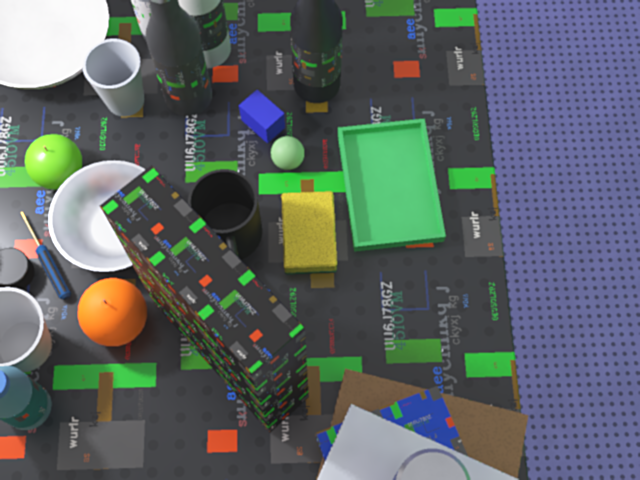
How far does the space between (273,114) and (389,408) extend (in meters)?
0.38

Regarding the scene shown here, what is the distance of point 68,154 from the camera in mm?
1072

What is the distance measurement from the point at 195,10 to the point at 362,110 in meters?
0.24

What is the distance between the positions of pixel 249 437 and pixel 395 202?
325 mm

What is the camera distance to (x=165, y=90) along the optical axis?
3.625 ft

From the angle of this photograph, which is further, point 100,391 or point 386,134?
point 386,134

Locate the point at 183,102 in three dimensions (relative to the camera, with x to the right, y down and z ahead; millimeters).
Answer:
(-166, -167, 1117)

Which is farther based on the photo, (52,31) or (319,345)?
(52,31)

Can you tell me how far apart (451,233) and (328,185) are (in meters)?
0.16

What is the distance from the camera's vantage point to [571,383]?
1.85 m

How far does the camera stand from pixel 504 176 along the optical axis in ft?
6.62

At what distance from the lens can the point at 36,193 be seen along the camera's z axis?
111.1 centimetres

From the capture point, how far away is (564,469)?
1.79 metres

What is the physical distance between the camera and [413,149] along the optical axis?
1.13 metres

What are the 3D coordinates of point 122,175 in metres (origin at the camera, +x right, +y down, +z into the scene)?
(-0.235, -0.077, 1.094)

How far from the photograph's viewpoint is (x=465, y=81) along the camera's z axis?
3.829 ft

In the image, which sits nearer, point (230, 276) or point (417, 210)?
point (230, 276)
